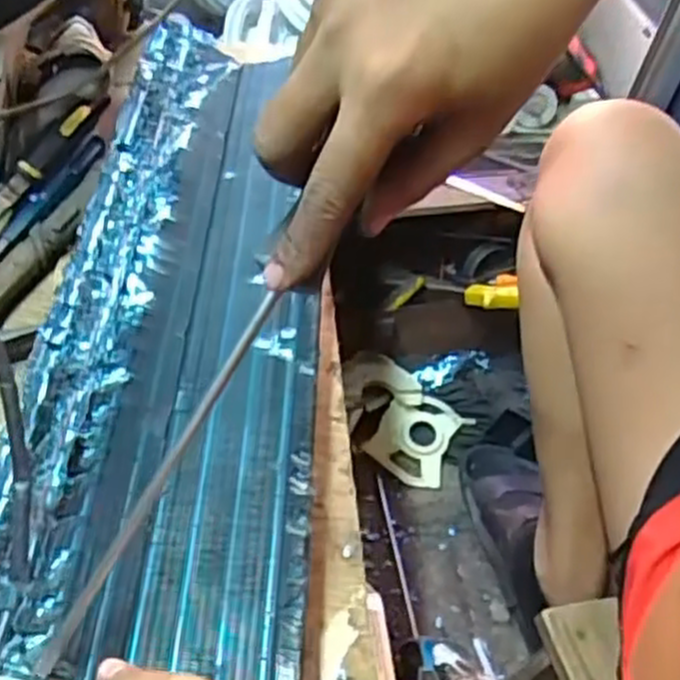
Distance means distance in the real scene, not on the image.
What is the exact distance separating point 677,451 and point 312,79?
1.296 feet

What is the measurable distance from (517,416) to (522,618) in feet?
0.709

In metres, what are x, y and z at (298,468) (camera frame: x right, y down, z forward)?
(-0.023, 0.069, 0.421)

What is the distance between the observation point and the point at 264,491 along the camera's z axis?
16.06 inches

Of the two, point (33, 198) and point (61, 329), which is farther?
point (33, 198)

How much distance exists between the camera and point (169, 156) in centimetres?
59.5

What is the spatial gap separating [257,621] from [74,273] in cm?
24.3

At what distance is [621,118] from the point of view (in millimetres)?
607

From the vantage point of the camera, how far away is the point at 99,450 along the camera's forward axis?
41.2 cm

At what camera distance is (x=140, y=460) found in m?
0.426

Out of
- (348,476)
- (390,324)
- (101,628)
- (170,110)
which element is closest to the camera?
(101,628)

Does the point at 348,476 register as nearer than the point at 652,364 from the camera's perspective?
Yes

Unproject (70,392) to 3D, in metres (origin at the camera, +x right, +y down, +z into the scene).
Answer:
(-0.149, 0.029, 0.429)

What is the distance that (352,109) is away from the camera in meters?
0.259

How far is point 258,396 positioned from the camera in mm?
455

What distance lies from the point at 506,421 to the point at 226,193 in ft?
1.434

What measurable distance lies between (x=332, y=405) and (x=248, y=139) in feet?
0.894

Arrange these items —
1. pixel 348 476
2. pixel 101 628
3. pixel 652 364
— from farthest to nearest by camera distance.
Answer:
pixel 652 364
pixel 348 476
pixel 101 628

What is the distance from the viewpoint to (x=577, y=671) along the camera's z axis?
0.588 metres

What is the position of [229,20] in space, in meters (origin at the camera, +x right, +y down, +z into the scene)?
(-0.131, -0.373, 0.930)

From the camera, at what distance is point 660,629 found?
17.01 inches

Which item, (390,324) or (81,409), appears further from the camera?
(390,324)

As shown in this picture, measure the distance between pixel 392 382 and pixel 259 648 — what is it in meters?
0.567
